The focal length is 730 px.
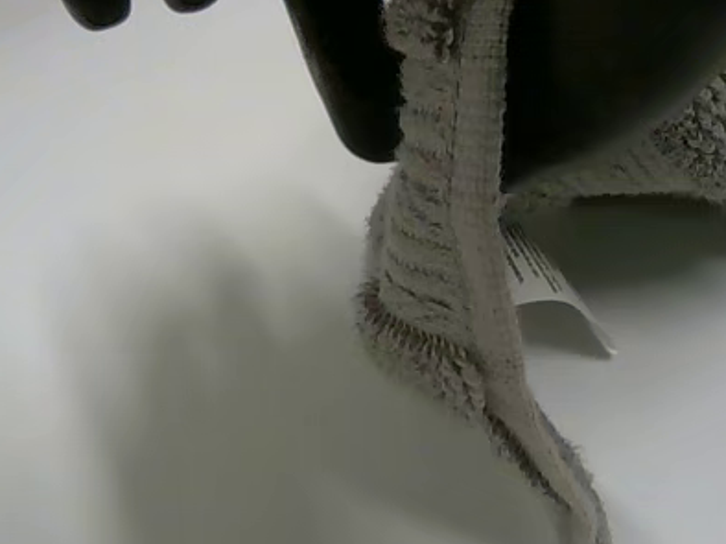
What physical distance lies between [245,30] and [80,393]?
276mm

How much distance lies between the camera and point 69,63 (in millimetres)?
497

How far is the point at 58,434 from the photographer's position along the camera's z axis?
302 millimetres

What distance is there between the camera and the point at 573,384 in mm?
269

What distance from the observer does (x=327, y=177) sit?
0.369m

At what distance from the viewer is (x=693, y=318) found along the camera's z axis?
0.903ft

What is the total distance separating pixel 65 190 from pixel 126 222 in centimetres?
5.4

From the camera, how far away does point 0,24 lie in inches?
21.92

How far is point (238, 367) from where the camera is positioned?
0.999 ft

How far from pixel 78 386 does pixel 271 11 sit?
0.295 m

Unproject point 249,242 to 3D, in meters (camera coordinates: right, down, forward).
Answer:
(-0.054, -0.015, 0.350)

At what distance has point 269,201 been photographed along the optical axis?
14.40 inches

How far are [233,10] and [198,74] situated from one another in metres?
0.080

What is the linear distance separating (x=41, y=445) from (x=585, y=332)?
0.220m

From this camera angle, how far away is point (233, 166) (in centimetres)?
38.9

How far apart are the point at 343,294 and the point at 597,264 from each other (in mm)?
109

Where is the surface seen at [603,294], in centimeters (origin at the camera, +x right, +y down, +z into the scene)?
(9.8, 0.9, 29.0)

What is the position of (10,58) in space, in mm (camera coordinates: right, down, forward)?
(-252, -154, 519)
